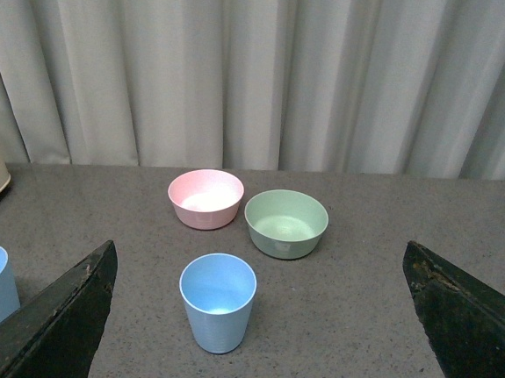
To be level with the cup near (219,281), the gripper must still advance 20.3 centimeters.
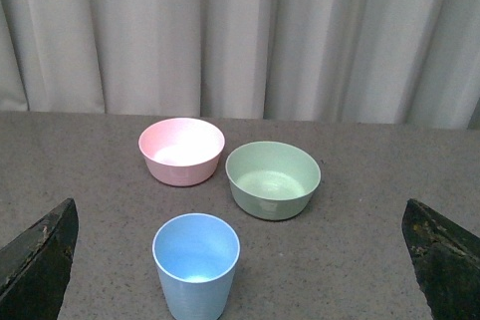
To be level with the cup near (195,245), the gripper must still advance 20.3 centimeters.
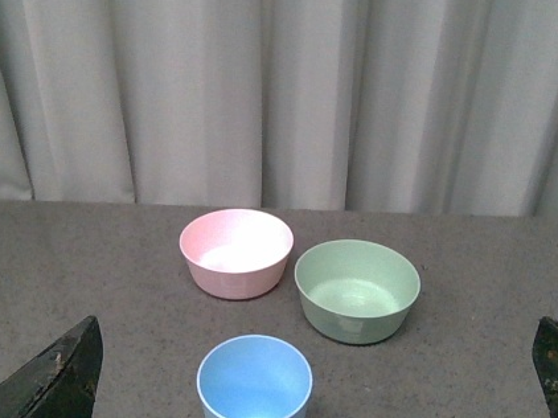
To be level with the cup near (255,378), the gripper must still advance 20.4 centimeters.
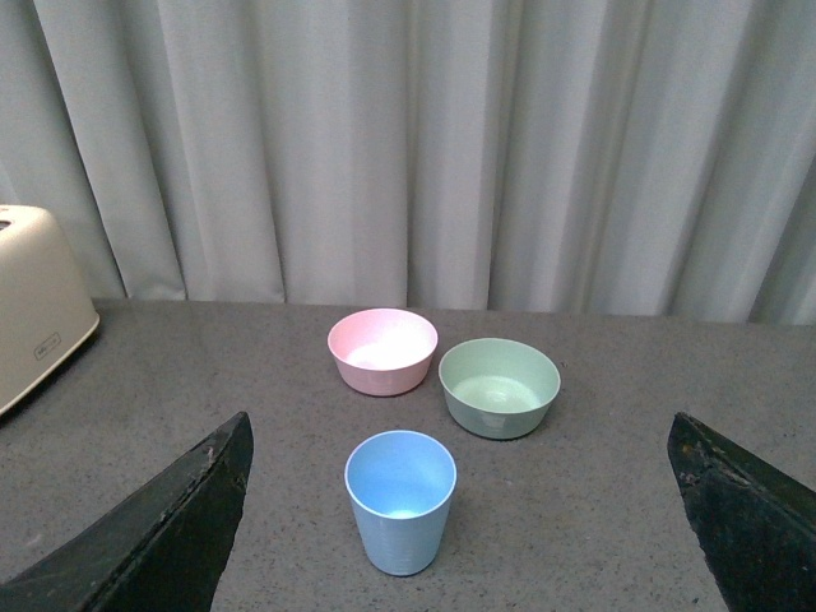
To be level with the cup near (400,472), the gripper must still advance 20.4 centimeters.
